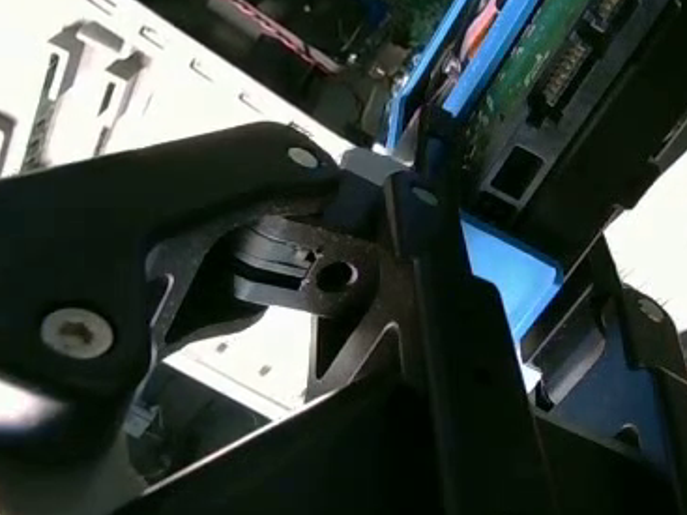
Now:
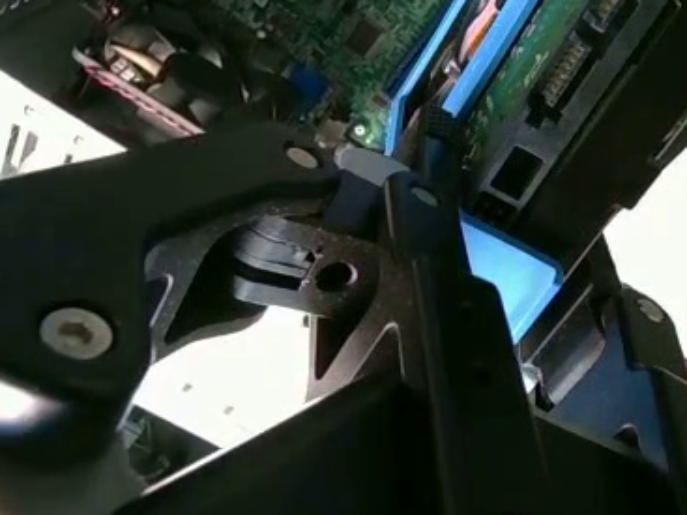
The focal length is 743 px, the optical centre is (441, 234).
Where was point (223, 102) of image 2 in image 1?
[292, 3]
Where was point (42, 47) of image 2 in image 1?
out of view
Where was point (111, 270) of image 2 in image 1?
on the gripper
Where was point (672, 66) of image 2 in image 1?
moved
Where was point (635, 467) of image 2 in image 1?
on the gripper
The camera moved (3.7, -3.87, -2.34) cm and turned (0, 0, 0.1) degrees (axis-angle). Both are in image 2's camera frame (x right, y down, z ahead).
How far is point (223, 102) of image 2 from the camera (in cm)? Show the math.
In image 1: (292, 3)
Lens distortion: small
Corrected for the turn = (292, 3) rotated by (0, 0, -0.1) degrees = (292, 3)
Parallax in y = 3 - 102 = -99 px
Pixels from centre = 3 - 234 = -231 px
Depth = (focal length × move down - pixels from centre × move ahead) / parallax = (743 × (-3.87) - (-231) × (-2.34)) / (-99) = (-2875.41 - 540.54) / (-99) = -3415.95 / (-99) = 34.5 cm
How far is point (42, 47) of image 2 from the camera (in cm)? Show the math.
In image 1: out of view, so can't triangulate
Estimated depth ≈ 32.9 cm
